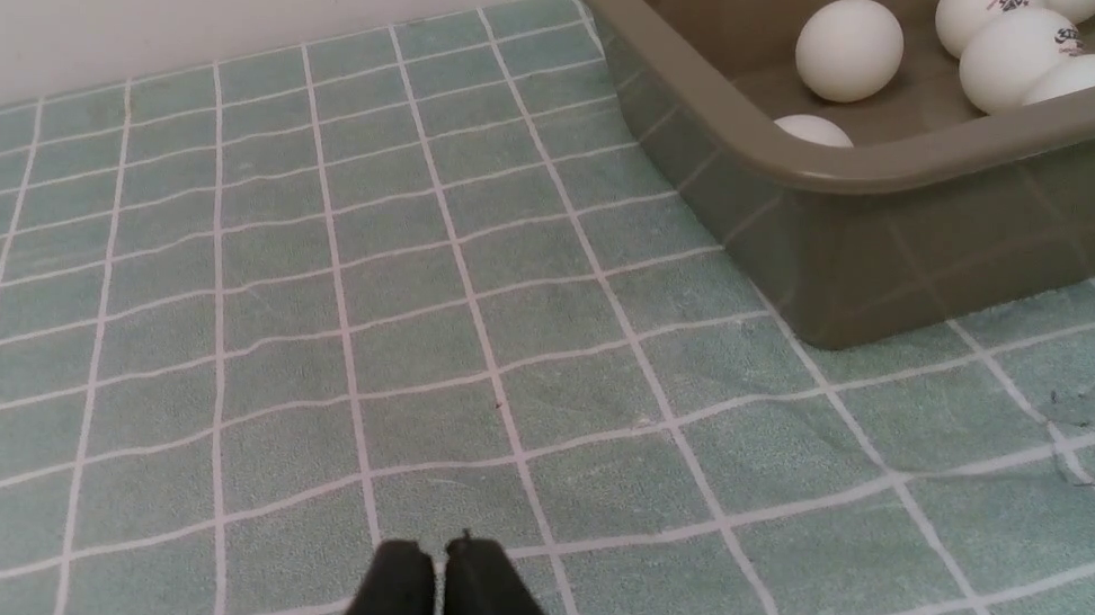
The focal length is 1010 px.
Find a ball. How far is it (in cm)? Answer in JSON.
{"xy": [848, 43], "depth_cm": 39.3}
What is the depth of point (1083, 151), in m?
0.254
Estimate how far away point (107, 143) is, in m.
0.503
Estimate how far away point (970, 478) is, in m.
0.278
